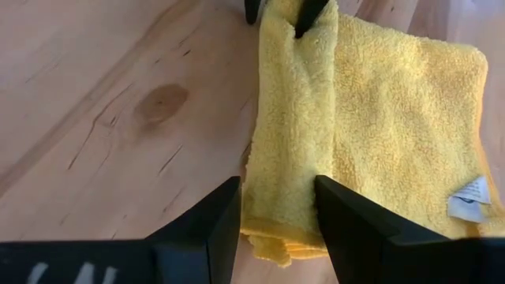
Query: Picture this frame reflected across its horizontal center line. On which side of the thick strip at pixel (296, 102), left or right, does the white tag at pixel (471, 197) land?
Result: Right
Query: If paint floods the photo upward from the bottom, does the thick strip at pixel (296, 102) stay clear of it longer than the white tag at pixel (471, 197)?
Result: Yes
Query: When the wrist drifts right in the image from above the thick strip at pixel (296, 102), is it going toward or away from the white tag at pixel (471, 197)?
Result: Toward
